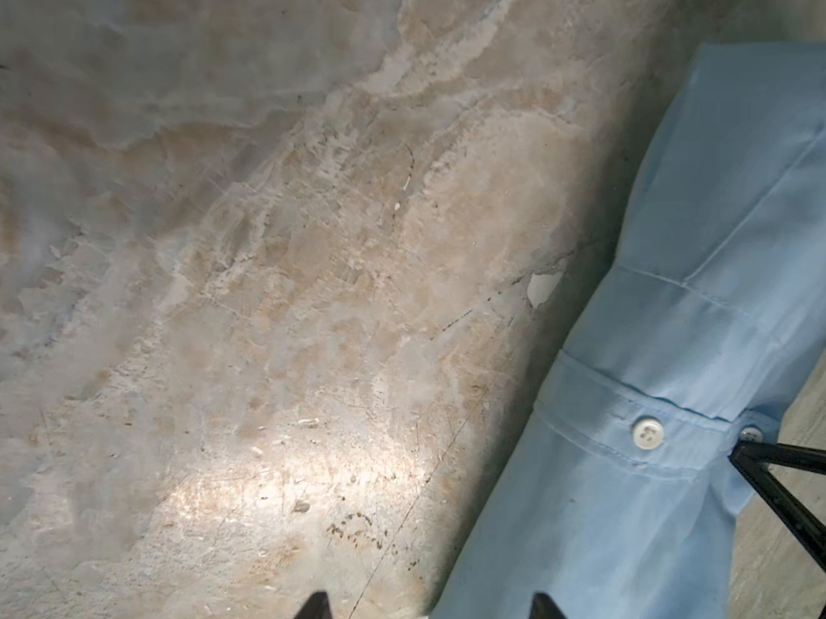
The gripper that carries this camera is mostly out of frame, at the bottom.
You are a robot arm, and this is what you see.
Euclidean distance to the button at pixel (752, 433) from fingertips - 25.2 cm.
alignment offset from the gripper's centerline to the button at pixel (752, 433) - 19.6 cm to the right / 5.9 cm down.
